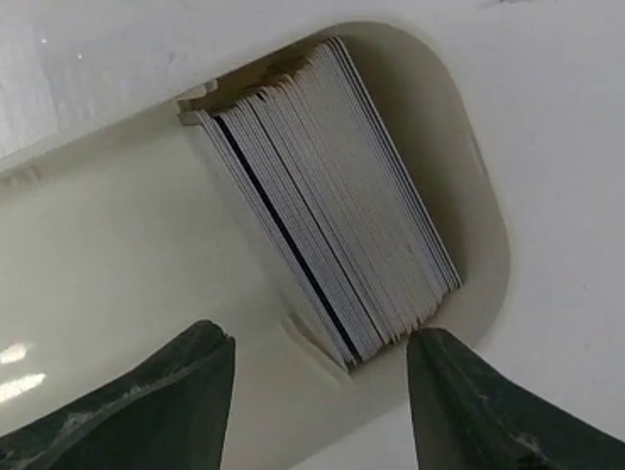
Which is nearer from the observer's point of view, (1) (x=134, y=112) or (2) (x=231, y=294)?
(1) (x=134, y=112)

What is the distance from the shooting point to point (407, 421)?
0.310 meters

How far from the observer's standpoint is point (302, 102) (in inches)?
7.65

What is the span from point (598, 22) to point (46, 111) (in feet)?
0.716

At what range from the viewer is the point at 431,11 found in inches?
9.78

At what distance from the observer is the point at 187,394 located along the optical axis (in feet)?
0.341

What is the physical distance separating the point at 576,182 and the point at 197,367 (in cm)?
22.0

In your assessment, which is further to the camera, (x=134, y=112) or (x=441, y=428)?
(x=134, y=112)

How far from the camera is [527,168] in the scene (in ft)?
0.891

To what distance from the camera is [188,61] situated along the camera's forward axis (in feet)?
0.727

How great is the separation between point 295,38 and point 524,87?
98mm

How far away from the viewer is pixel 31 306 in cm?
23.5

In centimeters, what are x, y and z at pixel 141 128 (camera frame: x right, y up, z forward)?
(-6.0, 3.7, 23.8)

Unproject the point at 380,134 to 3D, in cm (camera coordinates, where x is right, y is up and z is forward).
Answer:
(2.1, 3.1, 20.7)

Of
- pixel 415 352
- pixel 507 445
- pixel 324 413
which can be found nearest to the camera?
pixel 507 445

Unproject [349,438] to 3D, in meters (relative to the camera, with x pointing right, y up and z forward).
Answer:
(0.017, -0.093, 0.299)

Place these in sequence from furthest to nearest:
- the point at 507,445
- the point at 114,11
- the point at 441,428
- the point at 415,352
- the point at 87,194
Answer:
the point at 87,194, the point at 114,11, the point at 415,352, the point at 441,428, the point at 507,445

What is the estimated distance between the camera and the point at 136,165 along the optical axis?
0.791 ft

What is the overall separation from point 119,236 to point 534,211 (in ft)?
0.546

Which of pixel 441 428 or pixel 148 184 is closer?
pixel 441 428

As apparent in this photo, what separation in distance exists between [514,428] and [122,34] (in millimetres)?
181

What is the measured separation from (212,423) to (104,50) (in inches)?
5.38

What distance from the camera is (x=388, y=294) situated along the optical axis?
0.671 ft
